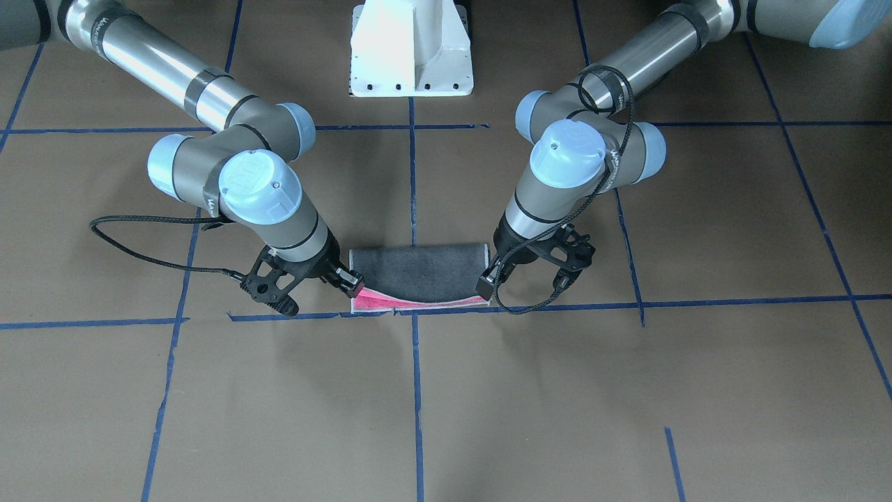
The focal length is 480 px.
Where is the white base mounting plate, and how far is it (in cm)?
(398, 47), 100.7 cm
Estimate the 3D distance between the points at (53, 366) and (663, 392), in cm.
99.0
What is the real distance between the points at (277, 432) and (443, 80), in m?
0.751
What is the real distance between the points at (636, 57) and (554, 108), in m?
0.148
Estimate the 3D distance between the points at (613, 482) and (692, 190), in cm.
57.9
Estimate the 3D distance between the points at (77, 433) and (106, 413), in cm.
4.4
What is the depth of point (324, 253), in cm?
64.9
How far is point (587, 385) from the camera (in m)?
0.798
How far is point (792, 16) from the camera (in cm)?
67.2
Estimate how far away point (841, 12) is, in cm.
62.2
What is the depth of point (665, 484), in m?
0.731
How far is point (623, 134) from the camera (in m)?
0.593
